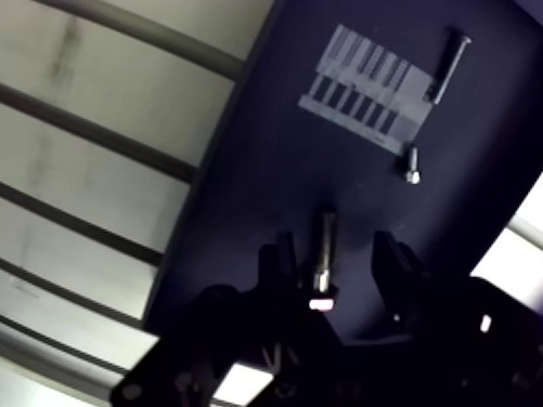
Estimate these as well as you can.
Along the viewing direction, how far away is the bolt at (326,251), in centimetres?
Around 17.9cm.
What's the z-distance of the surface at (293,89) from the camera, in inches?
Around 6.1in.
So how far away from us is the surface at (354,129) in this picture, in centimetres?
Around 16.3cm.
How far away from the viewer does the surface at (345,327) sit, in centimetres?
Around 21.5cm.
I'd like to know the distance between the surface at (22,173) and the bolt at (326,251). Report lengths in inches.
Around 5.8in.
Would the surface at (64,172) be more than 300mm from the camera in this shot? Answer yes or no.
No.
